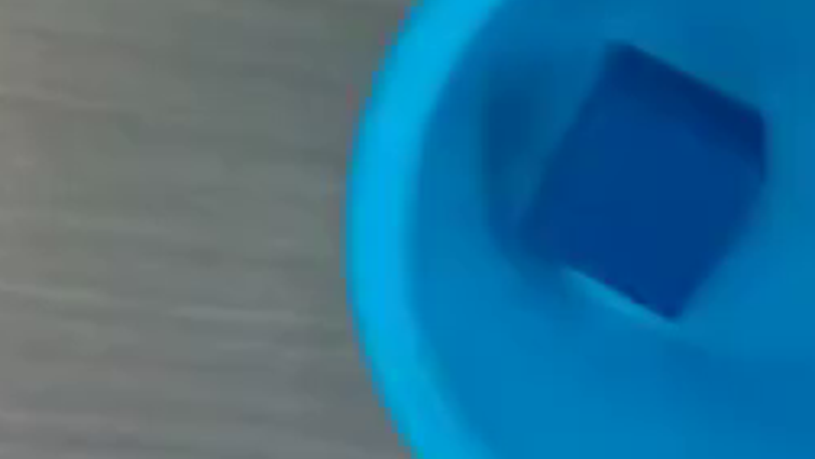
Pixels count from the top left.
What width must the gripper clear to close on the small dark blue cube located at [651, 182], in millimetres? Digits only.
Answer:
27
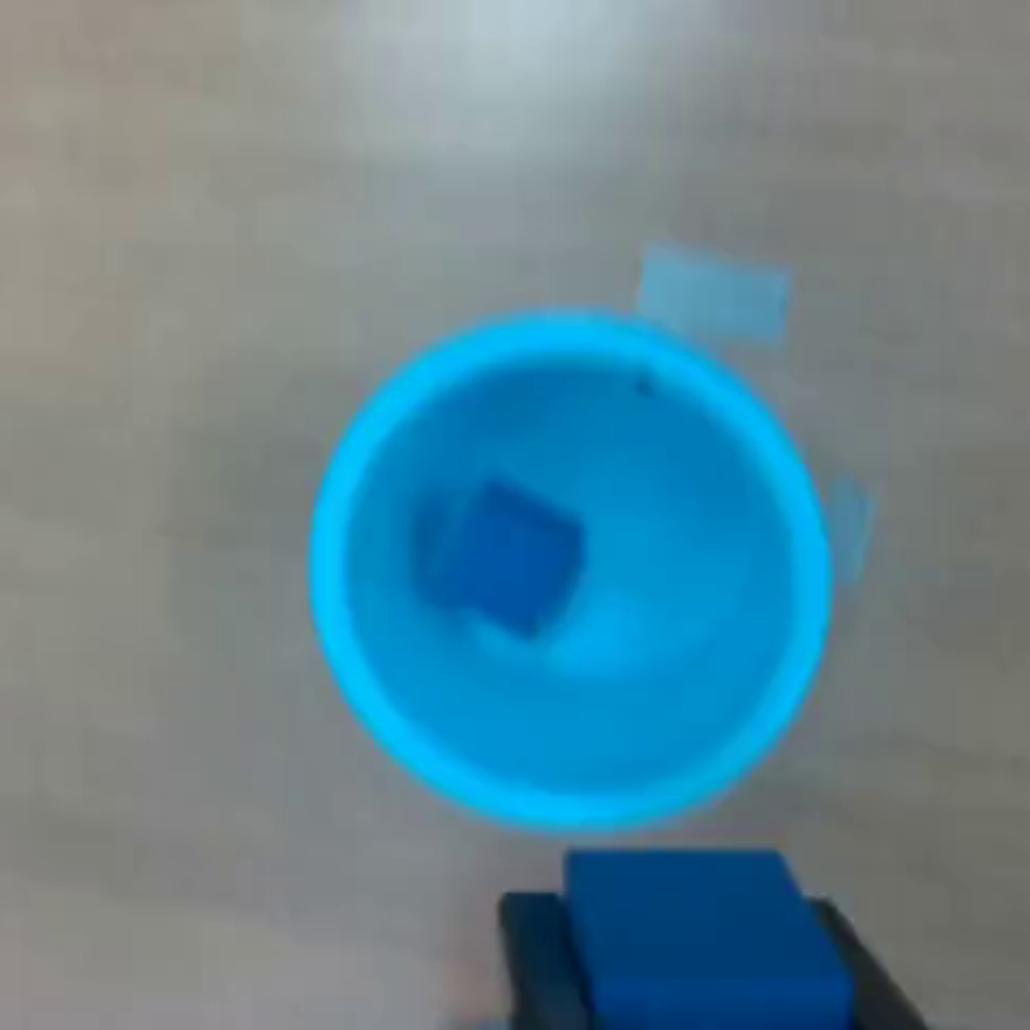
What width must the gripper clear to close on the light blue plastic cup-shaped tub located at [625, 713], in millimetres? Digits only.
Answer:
101
